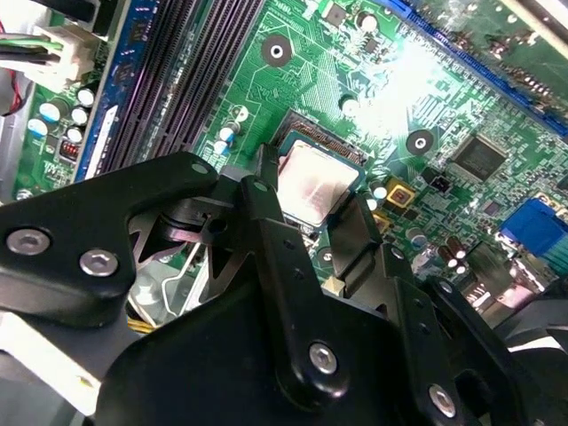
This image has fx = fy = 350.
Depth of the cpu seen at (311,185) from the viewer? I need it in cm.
The depth is 15 centimeters.
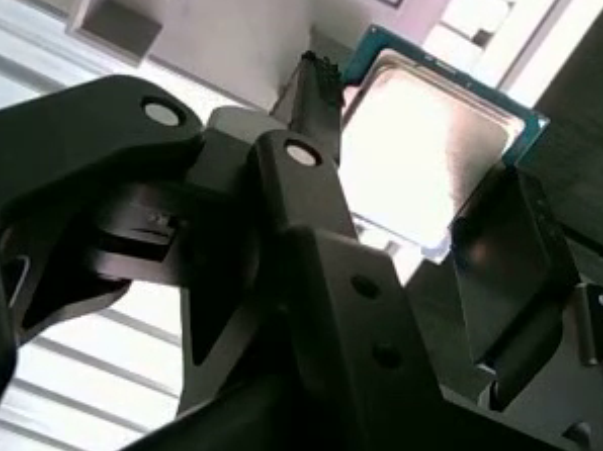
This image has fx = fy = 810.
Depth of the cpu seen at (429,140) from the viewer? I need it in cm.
The depth is 16 centimeters.
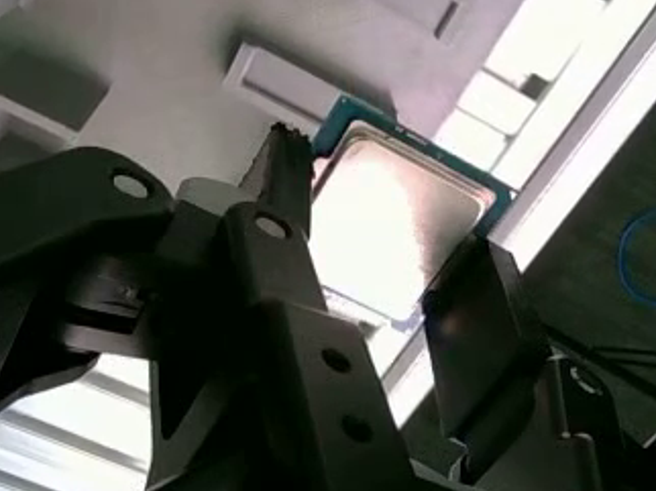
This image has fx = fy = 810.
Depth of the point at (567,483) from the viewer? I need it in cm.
The depth is 10 centimeters.
